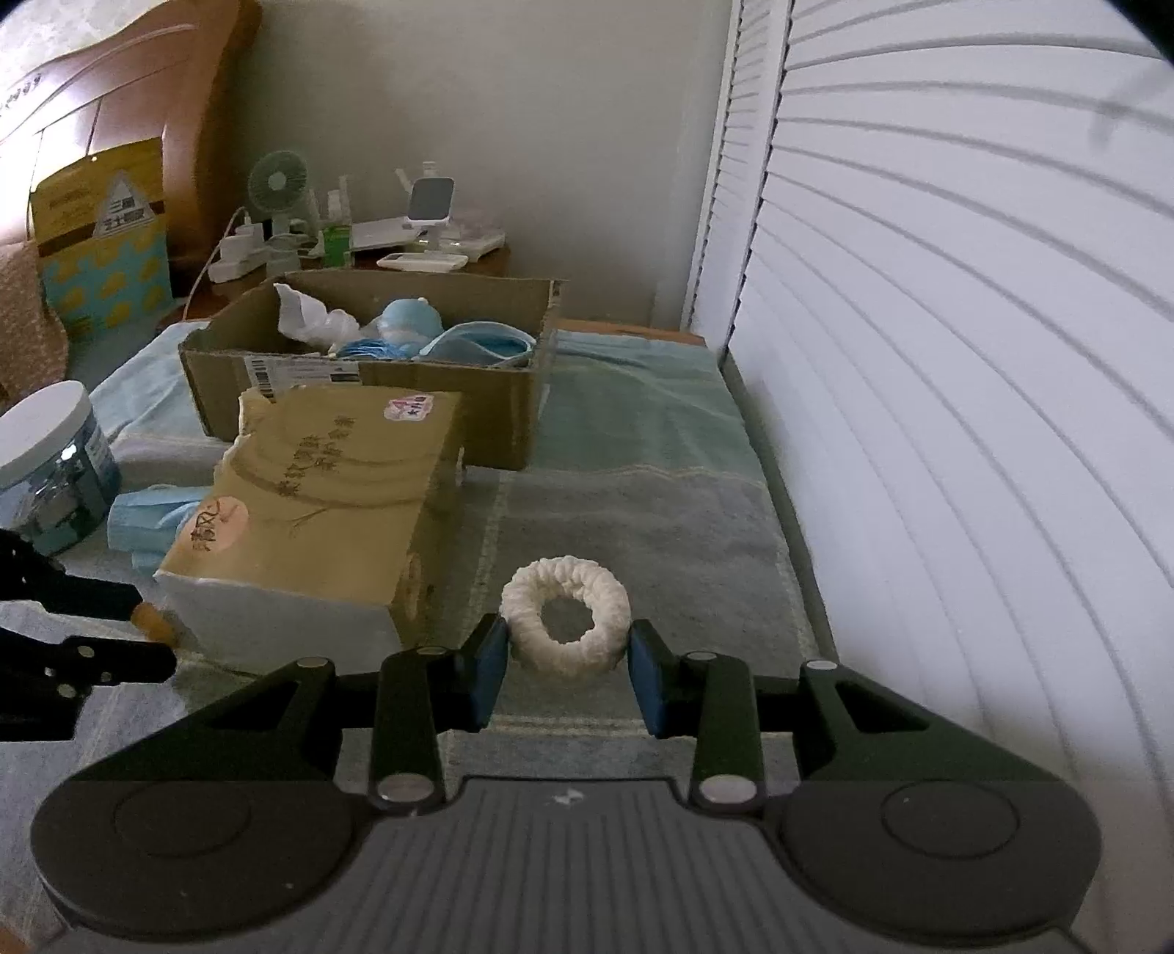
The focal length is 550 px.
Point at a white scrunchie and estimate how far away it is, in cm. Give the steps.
Pixel: (585, 581)
Edges: (508, 623), (629, 609)
Size in the image = √((629 − 508)² + (623 − 609)²) = 122 px
Actual size ≈ 2.9 cm
Distance = focal length × actual size ÷ size in the image = 550 × 2.9 ÷ 122 = 13.1 cm
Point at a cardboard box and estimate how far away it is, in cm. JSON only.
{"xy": [226, 365], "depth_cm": 26.3}
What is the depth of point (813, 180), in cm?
28.6
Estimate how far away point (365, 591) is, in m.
0.158
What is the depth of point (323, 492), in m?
0.186
